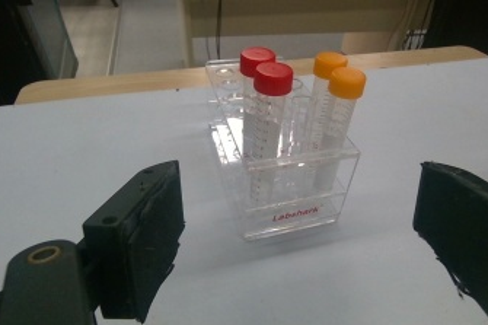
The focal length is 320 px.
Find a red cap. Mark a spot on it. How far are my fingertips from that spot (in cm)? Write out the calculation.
Where the fingertips would meet: pixel (294, 180), depth ≈ 11.2 cm
Red cap: pixel (274, 72), depth ≈ 16.7 cm
Ahead = object depth - fingertip depth = 16.7 - 11.2 = 5.5 cm
Right of the fingertips ≈ -0.6 cm
Down from the fingertips ≈ -5.6 cm
Distance = √(ahead² + right² + down²) = √(5.5² + (-0.6)² + (-5.6)²) = 7.9 cm
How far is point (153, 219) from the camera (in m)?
0.07
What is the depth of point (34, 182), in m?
0.27
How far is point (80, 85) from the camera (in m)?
0.44
